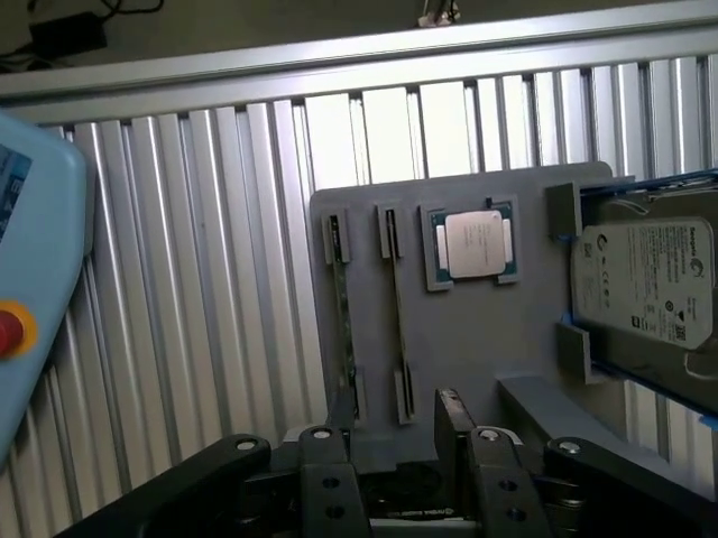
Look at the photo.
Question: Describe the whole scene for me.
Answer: A black gripper reaches in from the bottom over a gray holder that carries computer parts, including a processor, two upright thin boards and a hard drive on the right. The holder sits on a ribbed silver metal surface. At the left edge is part of a light-blue device with a red button on a yellow-orange base.

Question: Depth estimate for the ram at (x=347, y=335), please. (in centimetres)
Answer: It's 30.5 centimetres away.

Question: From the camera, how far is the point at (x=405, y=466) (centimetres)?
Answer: Around 27.9 centimetres.

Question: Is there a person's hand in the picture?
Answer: No, there is no person's hand in view.

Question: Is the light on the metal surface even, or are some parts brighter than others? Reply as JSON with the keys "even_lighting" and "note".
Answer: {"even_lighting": false, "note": "Some of the metal slats near the top are much brighter than the rest."}

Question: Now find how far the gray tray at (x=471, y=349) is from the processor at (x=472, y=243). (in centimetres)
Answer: They're about 7.5 centimetres apart.

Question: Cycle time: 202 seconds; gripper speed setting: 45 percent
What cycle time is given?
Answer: 202 seconds

